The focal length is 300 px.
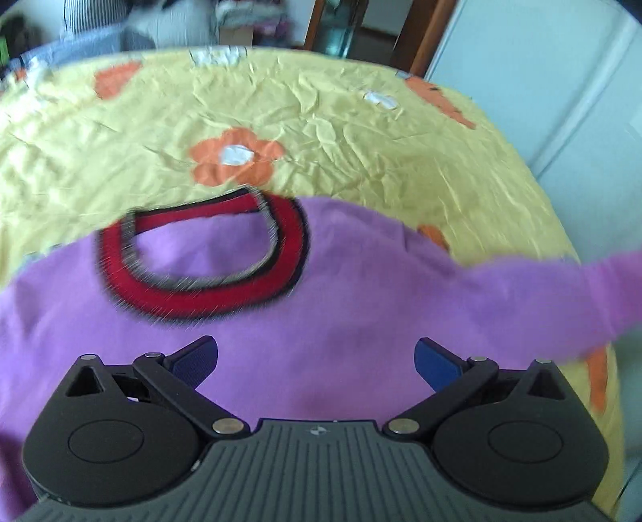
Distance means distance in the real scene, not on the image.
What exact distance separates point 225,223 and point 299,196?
0.070m

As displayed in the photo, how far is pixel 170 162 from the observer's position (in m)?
0.249

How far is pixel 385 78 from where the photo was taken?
1.499ft

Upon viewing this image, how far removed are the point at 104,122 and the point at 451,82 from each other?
47.49 inches

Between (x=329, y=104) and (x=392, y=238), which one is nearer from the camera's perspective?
(x=392, y=238)

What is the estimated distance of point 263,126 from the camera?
11.85 inches

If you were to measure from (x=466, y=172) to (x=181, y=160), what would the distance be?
1.095ft

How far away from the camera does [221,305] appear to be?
0.184m

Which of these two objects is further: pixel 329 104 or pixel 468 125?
pixel 468 125

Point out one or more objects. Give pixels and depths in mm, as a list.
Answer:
- purple sweater (341, 321): 195 mm
- yellow bedspread (321, 121): 327 mm

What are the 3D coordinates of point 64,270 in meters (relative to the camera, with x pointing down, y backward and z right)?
(0.001, -0.164, -0.188)

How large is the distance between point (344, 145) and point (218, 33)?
167.0 cm

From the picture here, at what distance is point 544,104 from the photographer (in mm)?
549

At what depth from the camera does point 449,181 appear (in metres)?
0.318

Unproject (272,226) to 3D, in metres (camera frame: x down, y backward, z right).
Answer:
(-0.032, -0.224, -0.034)

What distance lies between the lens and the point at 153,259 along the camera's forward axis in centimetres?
18.5

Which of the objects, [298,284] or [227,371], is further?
[298,284]

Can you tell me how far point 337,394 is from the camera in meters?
0.167
